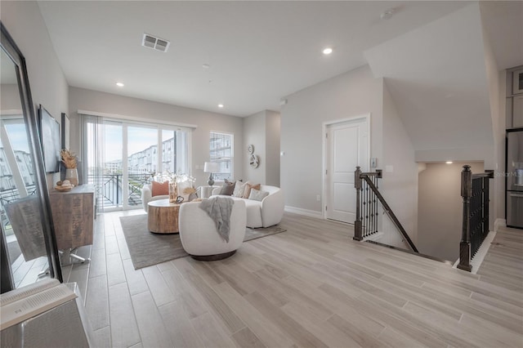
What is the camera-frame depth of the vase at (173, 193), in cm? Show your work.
Opposite edges: (173, 181), (173, 202)
Real size parallel to the image plane: about 40.0 cm
Apparent size = 202 - 181 = 21 px
Focal length: about 210 px
Depth = focal length * real size / apparent size = 210 * 40.0 / 21 = 400.0 cm
